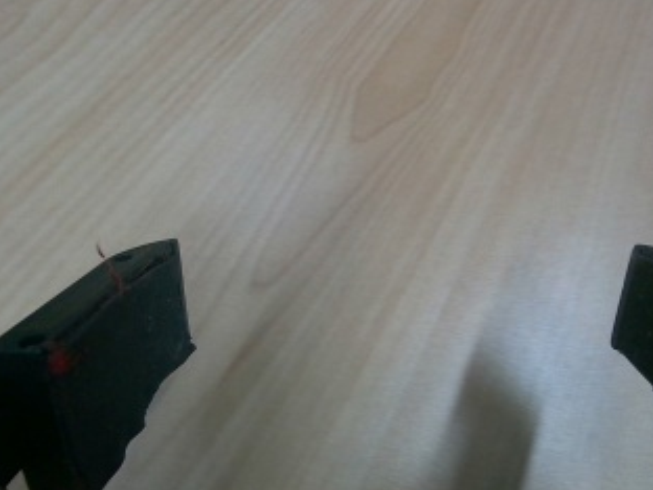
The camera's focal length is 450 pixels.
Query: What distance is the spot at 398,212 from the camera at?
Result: Depth: 135 mm.
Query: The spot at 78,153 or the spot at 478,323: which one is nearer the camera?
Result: I'd say the spot at 478,323.
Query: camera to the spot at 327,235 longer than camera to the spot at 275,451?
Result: yep
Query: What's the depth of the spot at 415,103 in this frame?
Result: I'd say 156 mm.
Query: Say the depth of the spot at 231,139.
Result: It's roughly 146 mm from the lens.
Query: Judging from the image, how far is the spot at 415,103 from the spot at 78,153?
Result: roughly 109 mm
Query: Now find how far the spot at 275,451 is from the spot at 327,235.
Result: About 58 mm, straight-line.
